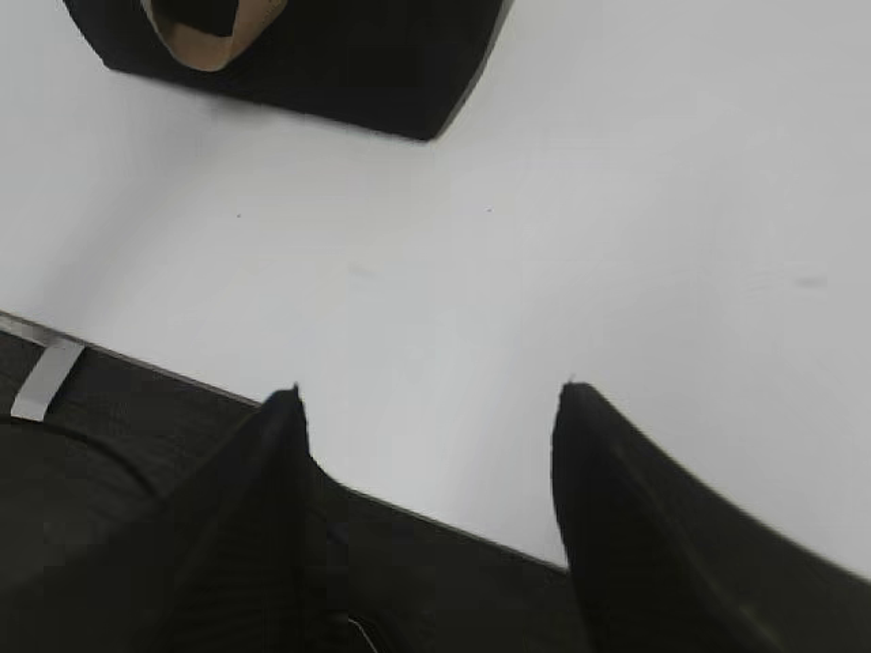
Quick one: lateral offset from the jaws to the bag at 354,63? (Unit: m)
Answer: Relative to the jaws, the side-to-side position of the bag at 354,63 is 0.037 m left.
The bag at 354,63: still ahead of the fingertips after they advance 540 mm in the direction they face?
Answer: no
